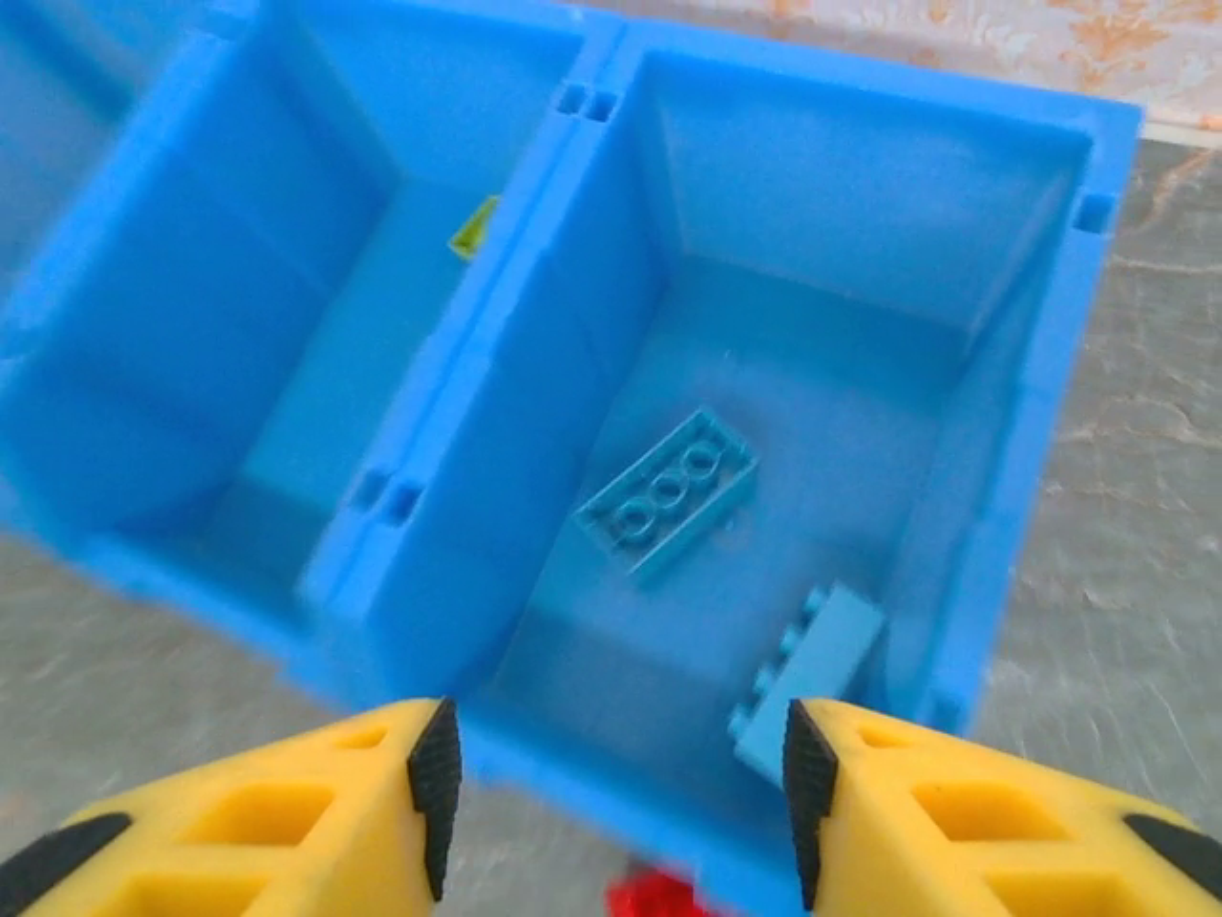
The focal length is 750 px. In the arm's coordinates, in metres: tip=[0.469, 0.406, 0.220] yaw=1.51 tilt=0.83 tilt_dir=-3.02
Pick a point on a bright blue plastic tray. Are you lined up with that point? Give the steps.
Bright blue plastic tray: at (298, 425)
Going straight down, the gripper lands at: (725, 731)
Gap right in the picture ≈ -0.186 m
Gap up in the picture ≈ 0.133 m
Picture right, in the arm's axes = (cos(yaw), sin(yaw)) = (cos(1.51), sin(1.51)) = (0.061, 0.998)
Picture up, in the arm's axes = (-sin(yaw), cos(yaw)) = (-0.998, 0.061)
Move = gap right × picture right + gap up × picture up = -0.186 × (0.061, 0.998) + 0.133 × (-0.998, 0.061) = (-0.144, -0.178) m
New position = tip + move = (0.469, 0.406) + (-0.144, -0.178) = (0.325, 0.228) m
Length of the move = √((-0.144)² + (-0.178)²) = 0.229 m
Lined up (within 0.02 m)? 0.229 ≥ 0.02, so no
